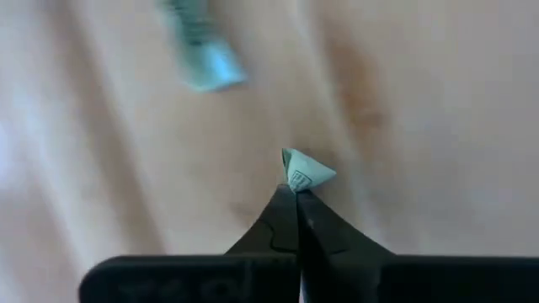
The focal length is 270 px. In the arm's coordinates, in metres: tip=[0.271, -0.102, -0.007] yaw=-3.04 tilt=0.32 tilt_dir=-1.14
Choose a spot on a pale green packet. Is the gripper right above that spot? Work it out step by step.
Pale green packet: pixel (307, 172)
Spot straight below the gripper: (296, 201)
Gap right in the picture ~ 0.003 m
Gap up in the picture ~ 0.013 m
Picture right, in the arm's axes = (cos(yaw), sin(yaw)) = (cos(-3.04), sin(-3.04)) = (-0.995, -0.101)
Picture up, in the arm's axes = (-sin(yaw), cos(yaw)) = (0.101, -0.995)
Move = gap right * picture right + gap up * picture up = 0.003 * (-0.995, -0.101) + 0.013 * (0.101, -0.995) = (-0.002, -0.013) m
Target = tip + move = (0.271, -0.102) + (-0.002, -0.013) = (0.269, -0.115) m
Length of the move = sqrt((-0.002)**2 + (-0.013)**2) = 0.013 m
Lined up (within 0.02 m)? 0.013 < 0.02, so yes
